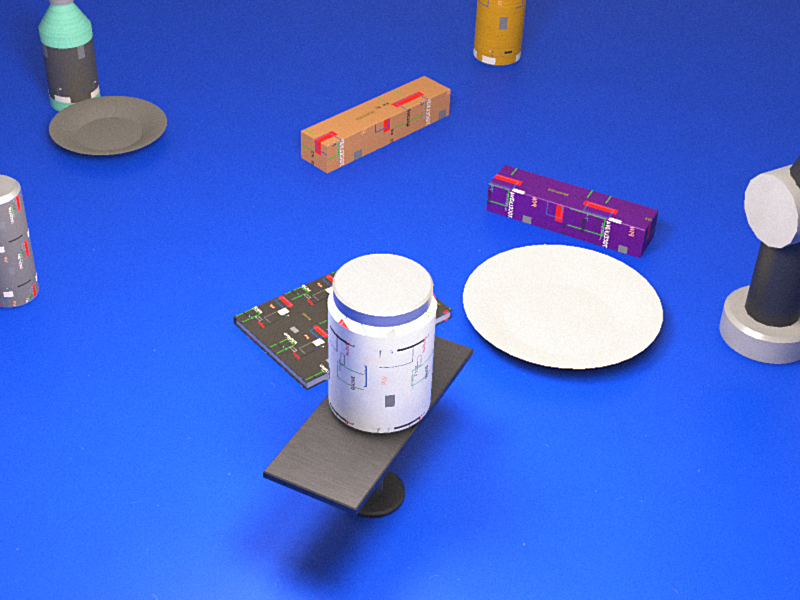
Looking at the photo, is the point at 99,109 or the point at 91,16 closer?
the point at 99,109

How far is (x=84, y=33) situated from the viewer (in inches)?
61.78

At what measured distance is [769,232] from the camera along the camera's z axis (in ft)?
3.942

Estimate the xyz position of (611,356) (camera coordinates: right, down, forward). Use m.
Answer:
(0.209, 0.056, 1.253)

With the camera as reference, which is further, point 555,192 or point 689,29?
point 689,29

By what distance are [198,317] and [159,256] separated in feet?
0.386

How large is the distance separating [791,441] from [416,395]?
0.401m

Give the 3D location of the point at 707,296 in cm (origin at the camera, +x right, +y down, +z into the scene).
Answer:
(33.0, -0.4, 136.1)

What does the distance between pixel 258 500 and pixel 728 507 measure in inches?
16.30

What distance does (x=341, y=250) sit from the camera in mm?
1406

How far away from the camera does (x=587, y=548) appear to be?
1.079m

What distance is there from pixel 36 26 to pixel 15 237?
65.4 centimetres

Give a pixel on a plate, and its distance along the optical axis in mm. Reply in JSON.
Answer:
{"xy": [108, 125], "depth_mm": 1593}

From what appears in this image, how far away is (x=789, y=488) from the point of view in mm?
1142

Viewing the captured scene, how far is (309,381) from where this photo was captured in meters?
1.220

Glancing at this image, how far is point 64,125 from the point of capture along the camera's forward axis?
5.165ft

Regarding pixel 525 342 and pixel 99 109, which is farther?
pixel 99 109

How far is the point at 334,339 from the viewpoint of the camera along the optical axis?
987 mm
